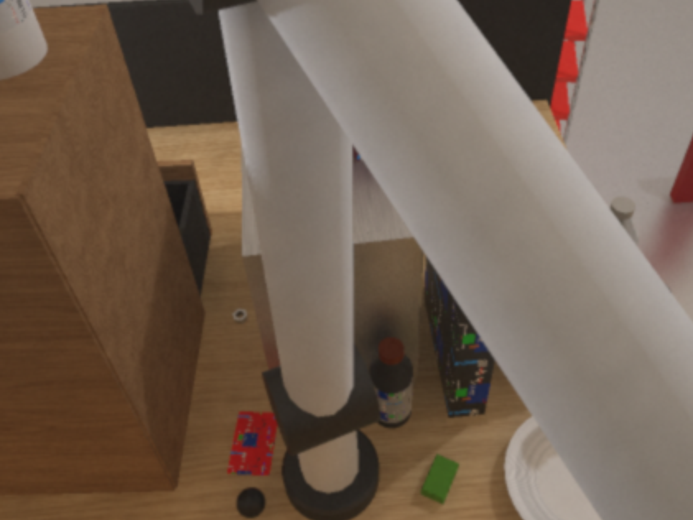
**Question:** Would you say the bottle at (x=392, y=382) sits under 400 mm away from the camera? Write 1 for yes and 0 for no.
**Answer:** 0

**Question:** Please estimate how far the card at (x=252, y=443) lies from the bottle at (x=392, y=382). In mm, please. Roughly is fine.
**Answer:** approximately 210 mm

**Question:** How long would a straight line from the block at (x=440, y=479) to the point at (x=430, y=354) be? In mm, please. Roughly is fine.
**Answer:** approximately 188 mm

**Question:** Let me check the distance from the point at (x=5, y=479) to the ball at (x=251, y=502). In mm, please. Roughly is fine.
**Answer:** approximately 295 mm

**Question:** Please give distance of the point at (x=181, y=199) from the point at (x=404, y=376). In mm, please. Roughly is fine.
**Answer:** approximately 455 mm

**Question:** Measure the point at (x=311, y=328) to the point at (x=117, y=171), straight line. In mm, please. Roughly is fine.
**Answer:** approximately 284 mm

